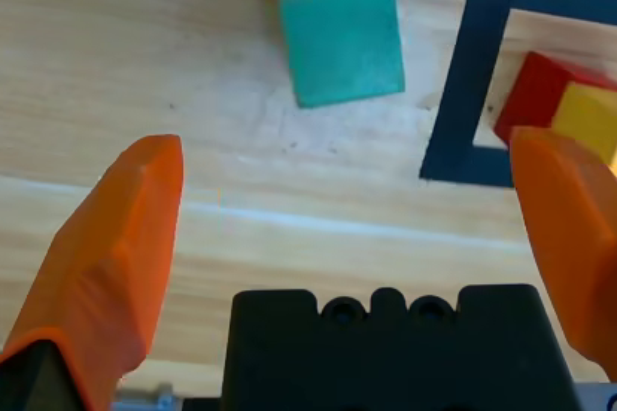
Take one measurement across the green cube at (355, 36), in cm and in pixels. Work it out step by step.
Real span ≈ 4.0 cm
Edges: (286, 49), (399, 28)
Span in pixels = √((399 − 286)² + (49 − 28)²) = 115 px
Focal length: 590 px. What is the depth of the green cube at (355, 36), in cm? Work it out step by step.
Depth = focal length × real span ÷ span in pixels = 590 × 4.0 ÷ 115 = 20.5 cm
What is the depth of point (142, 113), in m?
0.249
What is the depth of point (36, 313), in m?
0.086
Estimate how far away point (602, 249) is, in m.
0.098
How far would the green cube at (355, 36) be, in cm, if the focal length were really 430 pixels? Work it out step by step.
Depth = focal length × real span ÷ span in pixels = 430 × 4.0 ÷ 115 = 15.0 cm
